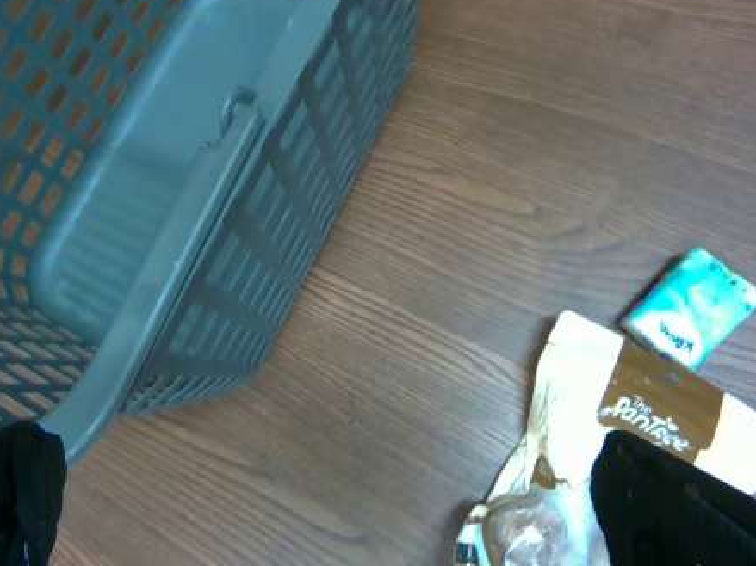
Q: If the camera pans right, does the teal packet at 701,300 leave the frame later or earlier than whatever is at the centre right now?
(1) earlier (2) later
A: 2
Q: Turning the photo upside down by flipping it top to bottom, on which side would the teal packet at 701,300 appear, right or left?
(1) left (2) right
A: 2
